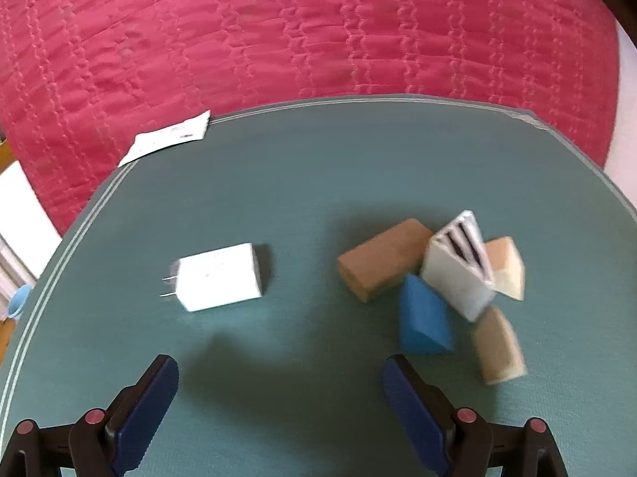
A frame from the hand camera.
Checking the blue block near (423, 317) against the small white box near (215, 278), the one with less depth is the blue block.
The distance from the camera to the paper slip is 15 inches.
